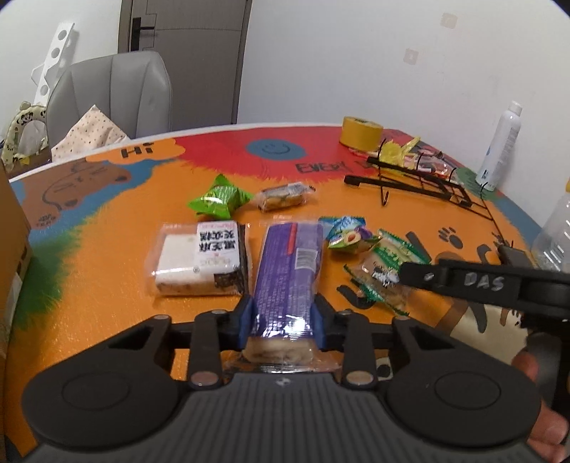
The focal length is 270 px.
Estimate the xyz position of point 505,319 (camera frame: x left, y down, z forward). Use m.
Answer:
(-0.235, 0.086, 0.197)

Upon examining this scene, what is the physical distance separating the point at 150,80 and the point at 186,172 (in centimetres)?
66.4

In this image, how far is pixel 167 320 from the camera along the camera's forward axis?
0.303ft

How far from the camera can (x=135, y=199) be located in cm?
25.6

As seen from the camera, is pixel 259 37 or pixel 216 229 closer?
pixel 216 229

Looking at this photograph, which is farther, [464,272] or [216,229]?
[216,229]

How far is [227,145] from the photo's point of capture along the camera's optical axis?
39.5cm

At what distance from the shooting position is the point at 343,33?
32.94 inches

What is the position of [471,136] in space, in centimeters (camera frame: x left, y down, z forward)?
(-54.0, -29.2, 58.0)

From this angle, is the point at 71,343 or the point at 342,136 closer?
the point at 71,343

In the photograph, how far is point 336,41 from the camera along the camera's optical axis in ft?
2.89

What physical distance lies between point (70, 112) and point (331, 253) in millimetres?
947

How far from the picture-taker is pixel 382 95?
80.6 centimetres

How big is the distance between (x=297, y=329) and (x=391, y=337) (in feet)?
0.20

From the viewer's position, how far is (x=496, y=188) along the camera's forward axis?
53.8cm

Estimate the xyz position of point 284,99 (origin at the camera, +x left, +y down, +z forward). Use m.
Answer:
(-0.005, -0.757, 1.319)

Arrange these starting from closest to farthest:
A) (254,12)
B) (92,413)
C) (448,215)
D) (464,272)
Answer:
(92,413) < (464,272) < (448,215) < (254,12)

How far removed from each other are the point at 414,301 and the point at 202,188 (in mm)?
246

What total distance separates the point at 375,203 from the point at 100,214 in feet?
1.04

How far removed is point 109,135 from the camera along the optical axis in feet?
2.27

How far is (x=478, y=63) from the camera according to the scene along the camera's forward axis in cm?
46.7

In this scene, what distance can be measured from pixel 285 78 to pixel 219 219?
1.32 metres

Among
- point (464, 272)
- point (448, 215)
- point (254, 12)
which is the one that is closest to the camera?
point (464, 272)
